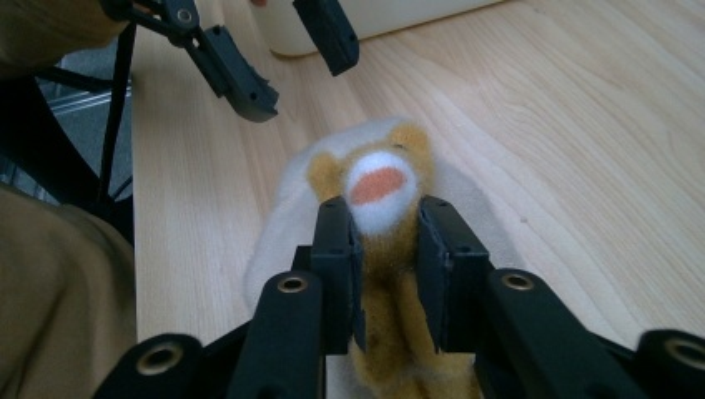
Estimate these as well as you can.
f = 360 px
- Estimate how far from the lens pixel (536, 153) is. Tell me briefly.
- Approximately 239 mm.
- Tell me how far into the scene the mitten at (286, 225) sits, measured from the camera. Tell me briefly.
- 174 mm, roughly.
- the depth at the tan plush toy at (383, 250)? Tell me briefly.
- 96 mm from the camera.
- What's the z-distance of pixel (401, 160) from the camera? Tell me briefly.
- About 113 mm.
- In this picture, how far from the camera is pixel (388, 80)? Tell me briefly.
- Its depth is about 283 mm.
